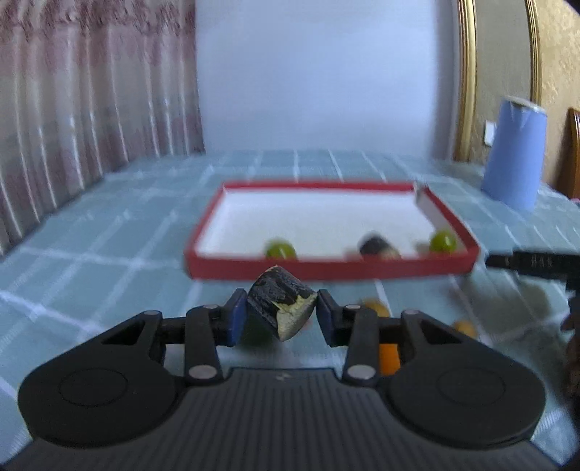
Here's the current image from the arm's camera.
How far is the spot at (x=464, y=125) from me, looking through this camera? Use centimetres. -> Somewhere near 81.3 centimetres.
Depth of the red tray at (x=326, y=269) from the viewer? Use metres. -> 0.246 metres, roughly.
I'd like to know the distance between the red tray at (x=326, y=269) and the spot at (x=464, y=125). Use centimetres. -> It's about 97.4 centimetres.
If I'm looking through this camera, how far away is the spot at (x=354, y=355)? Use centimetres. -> The spot at (x=354, y=355) sits about 6.9 centimetres away.
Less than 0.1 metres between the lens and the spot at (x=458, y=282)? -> nope
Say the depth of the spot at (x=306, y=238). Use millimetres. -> Looks like 325 millimetres.
